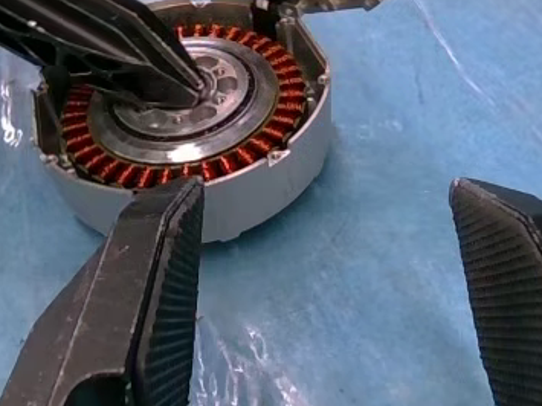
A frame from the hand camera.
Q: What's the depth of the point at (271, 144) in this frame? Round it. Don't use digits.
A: Seven inches
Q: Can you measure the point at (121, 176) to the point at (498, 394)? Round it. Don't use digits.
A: Four inches
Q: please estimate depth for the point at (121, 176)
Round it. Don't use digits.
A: Seven inches
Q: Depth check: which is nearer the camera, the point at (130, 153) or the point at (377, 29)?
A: The point at (130, 153)
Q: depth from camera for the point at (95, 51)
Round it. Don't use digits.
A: Six inches
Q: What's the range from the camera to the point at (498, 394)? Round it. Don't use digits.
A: Four inches
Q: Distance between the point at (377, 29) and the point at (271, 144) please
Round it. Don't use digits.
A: Four inches
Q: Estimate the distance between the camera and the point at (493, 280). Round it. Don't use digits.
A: Four inches
